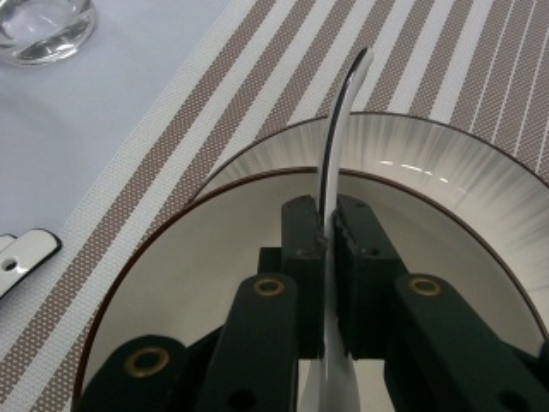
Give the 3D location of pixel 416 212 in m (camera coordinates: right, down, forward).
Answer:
(0.041, 0.002, 0.107)

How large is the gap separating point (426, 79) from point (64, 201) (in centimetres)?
20.3

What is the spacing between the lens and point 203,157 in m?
0.19

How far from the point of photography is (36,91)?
8.28 inches

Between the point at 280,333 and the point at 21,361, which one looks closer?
the point at 280,333

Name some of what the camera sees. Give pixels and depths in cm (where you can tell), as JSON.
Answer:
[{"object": "glass", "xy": [19, 26]}, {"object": "ribbed plate", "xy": [474, 198], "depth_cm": 16.7}, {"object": "spoon", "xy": [337, 129]}, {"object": "bowl", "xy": [184, 258], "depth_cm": 11.2}]

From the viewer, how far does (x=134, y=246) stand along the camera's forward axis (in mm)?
175

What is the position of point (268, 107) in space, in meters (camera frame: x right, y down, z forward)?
(-0.003, -0.054, 0.203)

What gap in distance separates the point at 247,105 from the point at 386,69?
0.273 ft

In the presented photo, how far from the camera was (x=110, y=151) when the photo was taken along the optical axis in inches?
7.67

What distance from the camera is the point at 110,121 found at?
0.662 ft

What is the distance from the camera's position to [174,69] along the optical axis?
0.21 metres

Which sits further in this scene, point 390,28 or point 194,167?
point 390,28

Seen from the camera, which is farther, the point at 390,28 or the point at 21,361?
the point at 390,28

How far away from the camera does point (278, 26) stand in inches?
8.87

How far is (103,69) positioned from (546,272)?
9.67 inches

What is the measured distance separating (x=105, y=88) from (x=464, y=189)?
0.20 m

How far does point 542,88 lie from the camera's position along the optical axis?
0.675 feet
